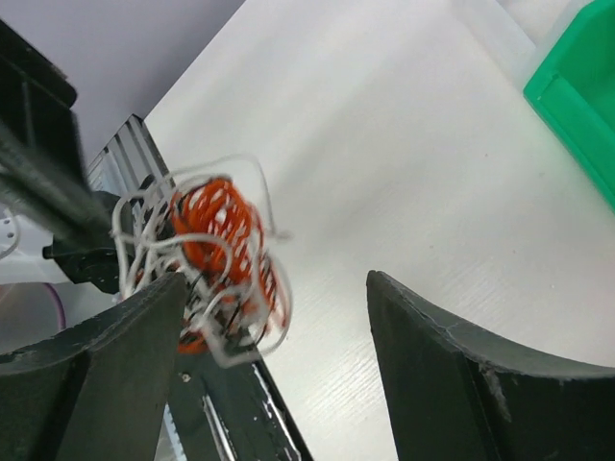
9 centimeters forward along the gripper axis — would that still leave it short of the bright green tray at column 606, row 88? Answer: yes
What lateral correction lines the TCP up with the bright green tray? Reply in plain English. Answer: 23.9 centimeters to the right to line up with the bright green tray.
